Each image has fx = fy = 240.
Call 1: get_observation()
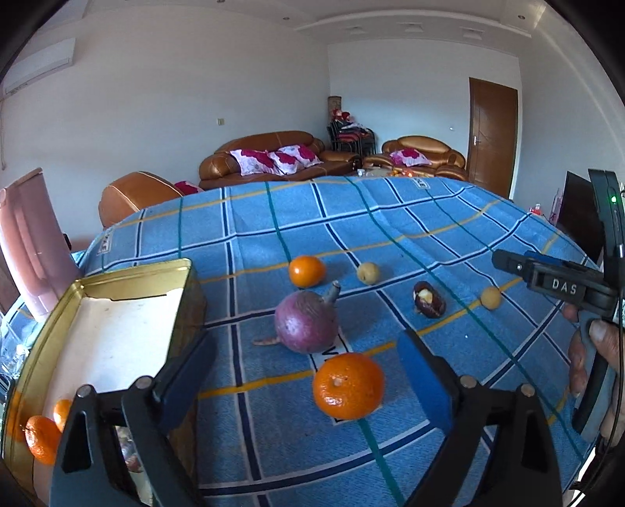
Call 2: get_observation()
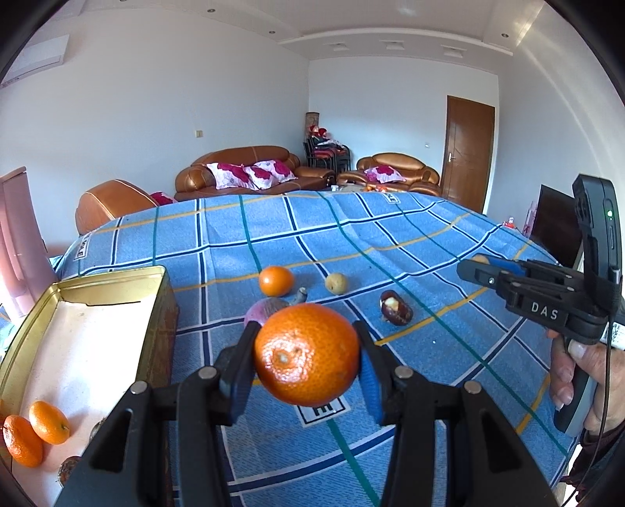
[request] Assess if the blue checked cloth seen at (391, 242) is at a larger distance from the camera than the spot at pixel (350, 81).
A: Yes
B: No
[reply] B
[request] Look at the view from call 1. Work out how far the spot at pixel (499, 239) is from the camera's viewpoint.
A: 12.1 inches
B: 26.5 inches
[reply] A
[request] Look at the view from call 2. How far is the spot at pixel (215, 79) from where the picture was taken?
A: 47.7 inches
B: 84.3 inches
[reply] B
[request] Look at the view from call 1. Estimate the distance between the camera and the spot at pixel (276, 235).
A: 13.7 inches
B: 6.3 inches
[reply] A
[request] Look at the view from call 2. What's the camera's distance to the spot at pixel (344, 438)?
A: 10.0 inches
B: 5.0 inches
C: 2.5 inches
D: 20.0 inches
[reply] B
